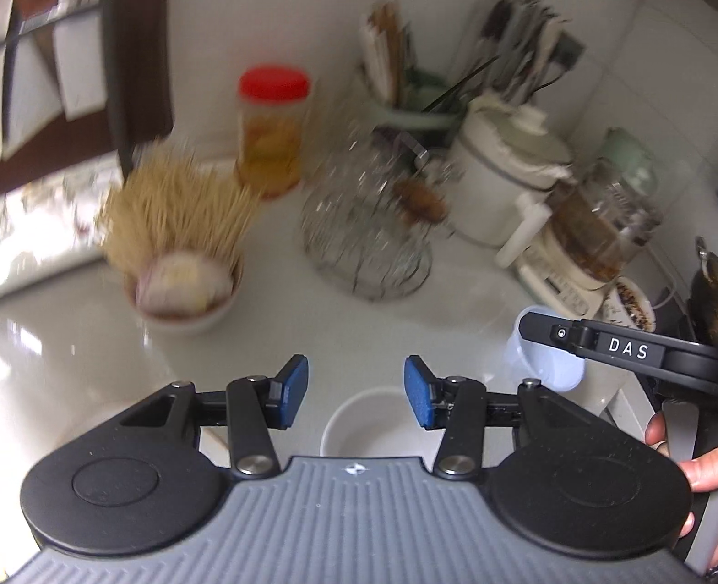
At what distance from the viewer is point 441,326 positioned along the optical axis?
0.40 m

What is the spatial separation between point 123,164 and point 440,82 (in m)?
0.48

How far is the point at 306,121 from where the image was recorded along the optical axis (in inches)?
16.03

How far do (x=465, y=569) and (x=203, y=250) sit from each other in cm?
28.4

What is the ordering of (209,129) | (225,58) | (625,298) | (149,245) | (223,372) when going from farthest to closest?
(625,298)
(209,129)
(225,58)
(223,372)
(149,245)

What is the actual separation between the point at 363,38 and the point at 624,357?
414 mm

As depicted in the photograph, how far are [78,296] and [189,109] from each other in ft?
0.91

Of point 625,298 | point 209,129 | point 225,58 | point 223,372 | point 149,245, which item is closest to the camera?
point 149,245

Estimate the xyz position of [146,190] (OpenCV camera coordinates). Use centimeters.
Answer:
(-18.6, -8.8, 25.0)

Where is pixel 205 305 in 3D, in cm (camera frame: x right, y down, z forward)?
(-12.6, 1.2, 26.3)

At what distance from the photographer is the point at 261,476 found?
57 millimetres

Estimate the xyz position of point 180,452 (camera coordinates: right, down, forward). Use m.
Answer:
(-0.037, 0.034, 0.059)

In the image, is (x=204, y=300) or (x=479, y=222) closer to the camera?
(x=204, y=300)

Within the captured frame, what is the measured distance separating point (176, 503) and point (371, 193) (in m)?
0.30

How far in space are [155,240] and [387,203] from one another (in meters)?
0.21

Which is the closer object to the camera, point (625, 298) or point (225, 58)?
point (225, 58)

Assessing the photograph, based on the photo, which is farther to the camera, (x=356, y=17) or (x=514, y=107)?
(x=514, y=107)

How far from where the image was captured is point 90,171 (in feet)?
0.94

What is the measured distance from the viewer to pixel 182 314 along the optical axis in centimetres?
25.8

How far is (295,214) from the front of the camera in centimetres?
44.5

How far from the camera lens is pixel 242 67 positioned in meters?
0.36

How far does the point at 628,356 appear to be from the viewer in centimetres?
12.4

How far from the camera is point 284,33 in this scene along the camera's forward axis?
13.65 inches
